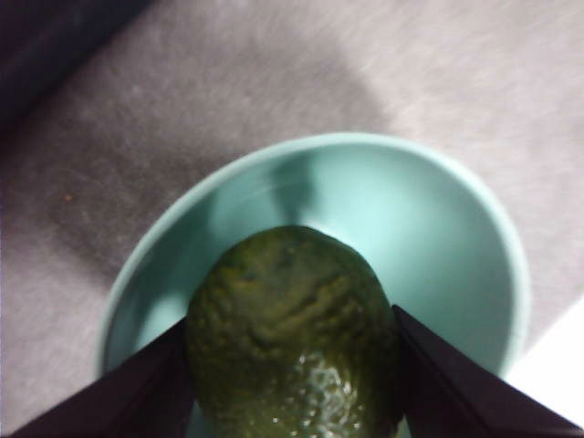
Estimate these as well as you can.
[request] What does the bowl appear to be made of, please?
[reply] It seems to be made of a smooth, hard material such as plastic or glazed ceramic.
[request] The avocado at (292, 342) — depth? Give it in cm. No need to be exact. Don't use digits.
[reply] Eight centimetres.
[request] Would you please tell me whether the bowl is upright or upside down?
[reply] Upright
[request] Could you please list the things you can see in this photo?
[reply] There is a dark green rounded object between black gripper fingers, a teal bowl, a grey surface, a dark object in one corner and a white area in another.
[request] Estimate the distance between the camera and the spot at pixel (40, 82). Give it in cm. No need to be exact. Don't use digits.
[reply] Thirteen centimetres.
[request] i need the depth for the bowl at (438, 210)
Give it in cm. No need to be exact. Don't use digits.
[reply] Seventeen centimetres.
